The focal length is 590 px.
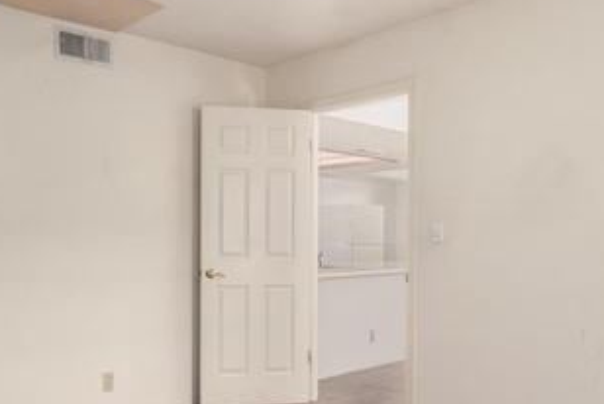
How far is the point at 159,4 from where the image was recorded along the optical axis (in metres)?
3.32

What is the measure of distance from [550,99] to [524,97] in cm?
13

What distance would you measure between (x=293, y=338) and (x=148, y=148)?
1663 millimetres

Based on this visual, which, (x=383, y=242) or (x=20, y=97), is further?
(x=383, y=242)

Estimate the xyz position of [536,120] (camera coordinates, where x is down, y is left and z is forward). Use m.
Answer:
(-0.39, -1.14, 3.30)

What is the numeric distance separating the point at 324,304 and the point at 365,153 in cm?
218

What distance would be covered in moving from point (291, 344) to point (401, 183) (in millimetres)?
5231

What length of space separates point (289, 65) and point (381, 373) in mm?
2746

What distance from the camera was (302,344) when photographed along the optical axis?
417 cm

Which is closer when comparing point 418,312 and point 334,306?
point 418,312

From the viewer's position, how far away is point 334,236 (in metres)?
7.74

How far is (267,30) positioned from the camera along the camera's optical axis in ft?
12.6

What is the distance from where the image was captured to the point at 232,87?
14.5 feet

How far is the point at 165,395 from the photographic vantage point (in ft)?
12.4

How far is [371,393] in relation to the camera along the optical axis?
14.9 ft

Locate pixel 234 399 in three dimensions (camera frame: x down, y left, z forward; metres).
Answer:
(1.37, 0.47, 3.94)

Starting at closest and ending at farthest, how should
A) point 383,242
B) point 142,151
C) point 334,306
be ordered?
point 142,151
point 334,306
point 383,242

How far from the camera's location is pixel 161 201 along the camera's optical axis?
385 cm

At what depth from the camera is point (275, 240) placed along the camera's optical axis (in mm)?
4163

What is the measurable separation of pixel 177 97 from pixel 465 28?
1.79 meters

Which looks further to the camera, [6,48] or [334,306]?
[334,306]

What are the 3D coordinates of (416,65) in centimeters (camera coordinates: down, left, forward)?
(-79, -64, 377)

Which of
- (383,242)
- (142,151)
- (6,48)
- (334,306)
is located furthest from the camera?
(383,242)
